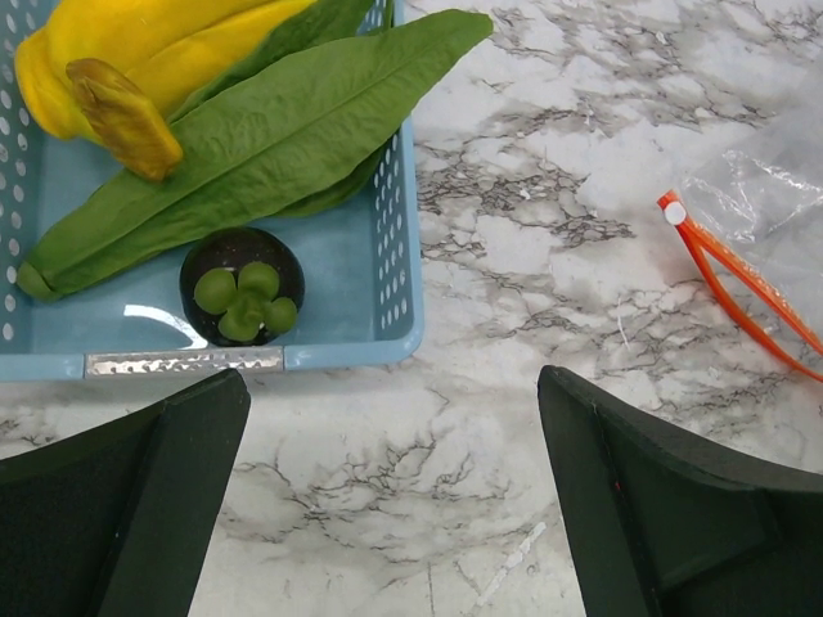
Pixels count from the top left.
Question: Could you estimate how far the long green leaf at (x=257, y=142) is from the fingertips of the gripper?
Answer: 16.2 cm

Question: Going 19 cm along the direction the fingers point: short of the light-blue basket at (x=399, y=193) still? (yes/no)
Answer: no

